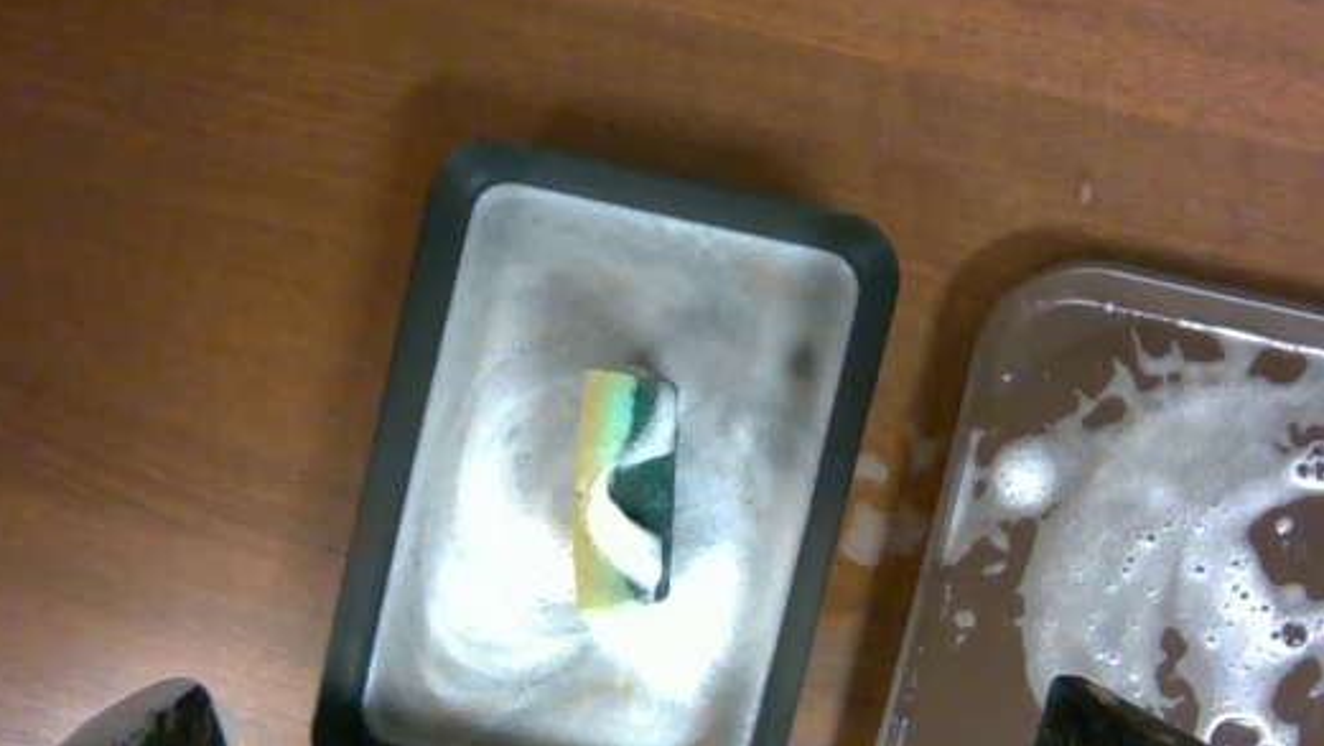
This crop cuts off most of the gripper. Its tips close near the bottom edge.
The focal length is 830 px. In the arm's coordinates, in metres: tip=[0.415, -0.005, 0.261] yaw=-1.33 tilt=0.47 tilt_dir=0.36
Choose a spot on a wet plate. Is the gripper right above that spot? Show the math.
Wet plate: at (563, 714)
Going straight down, the gripper lands at: (667, 524)
Error right in the image ≈ -0.045 m
Error up in the image ≈ -0.088 m
Image right, in the arm's axes = (cos(yaw), sin(yaw)) = (cos(-1.33), sin(-1.33)) = (0.238, -0.971)
Image up, in the arm's axes = (-sin(yaw), cos(yaw)) = (0.971, 0.238)
Move = error right × image right + error up × image up = -0.045 × (0.238, -0.971) + (-0.088) × (0.971, 0.238) = (-0.096, 0.023) m
New position = tip + move = (0.415, -0.005) + (-0.096, 0.023) = (0.319, 0.018) m
Distance to move = √((-0.096)² + 0.023²) = 0.099 m
Lined up (within 0.02 m)? 0.099 ≥ 0.02, so no
